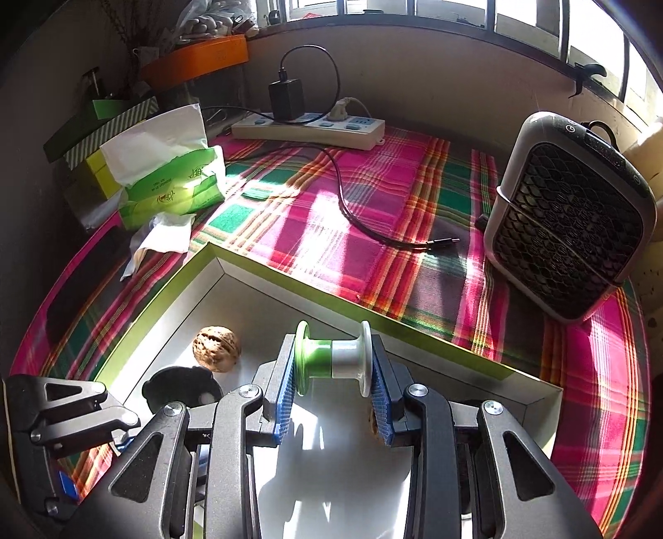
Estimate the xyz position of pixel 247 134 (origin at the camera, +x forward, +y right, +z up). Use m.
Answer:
(0.363, -0.136, 0.240)

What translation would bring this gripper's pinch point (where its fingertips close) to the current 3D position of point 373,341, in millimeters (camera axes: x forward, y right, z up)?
(-24, 18, 10)

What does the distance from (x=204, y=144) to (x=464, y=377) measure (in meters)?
0.32

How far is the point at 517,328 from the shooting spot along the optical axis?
14.3cm

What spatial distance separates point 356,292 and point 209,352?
0.329ft

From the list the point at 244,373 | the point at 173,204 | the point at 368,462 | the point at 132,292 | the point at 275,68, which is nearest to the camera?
the point at 368,462

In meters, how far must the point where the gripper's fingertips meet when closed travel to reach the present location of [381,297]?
0.06

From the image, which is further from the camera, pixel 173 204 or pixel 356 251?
pixel 173 204

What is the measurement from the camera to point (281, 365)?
92 millimetres

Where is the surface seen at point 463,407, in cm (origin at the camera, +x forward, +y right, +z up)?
(6.9, 4.5, -4.3)

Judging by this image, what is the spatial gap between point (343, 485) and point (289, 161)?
328 millimetres

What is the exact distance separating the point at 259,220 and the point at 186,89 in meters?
0.43

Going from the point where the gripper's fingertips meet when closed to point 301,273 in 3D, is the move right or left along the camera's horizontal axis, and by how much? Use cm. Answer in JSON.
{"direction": "left", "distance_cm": 2.1}

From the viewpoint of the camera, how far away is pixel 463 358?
109 millimetres

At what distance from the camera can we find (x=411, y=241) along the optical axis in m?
0.20

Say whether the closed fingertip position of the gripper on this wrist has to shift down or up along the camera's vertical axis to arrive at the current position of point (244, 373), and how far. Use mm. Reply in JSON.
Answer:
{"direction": "down", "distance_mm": 20}

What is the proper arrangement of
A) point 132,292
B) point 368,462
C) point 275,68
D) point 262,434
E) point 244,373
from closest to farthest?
point 262,434
point 368,462
point 244,373
point 132,292
point 275,68

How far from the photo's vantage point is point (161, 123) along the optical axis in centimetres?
19.4

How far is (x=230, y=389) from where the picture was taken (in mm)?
133

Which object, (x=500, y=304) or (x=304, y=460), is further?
(x=500, y=304)

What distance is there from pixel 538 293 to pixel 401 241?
0.12 metres

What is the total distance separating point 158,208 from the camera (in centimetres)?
21.9

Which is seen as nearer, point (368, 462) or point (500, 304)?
point (368, 462)

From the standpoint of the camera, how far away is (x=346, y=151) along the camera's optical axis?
30.4 centimetres

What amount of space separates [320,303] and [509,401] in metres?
0.13

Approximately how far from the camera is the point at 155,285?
0.616ft

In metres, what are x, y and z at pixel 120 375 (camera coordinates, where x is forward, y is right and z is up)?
(0.116, -0.136, -0.064)
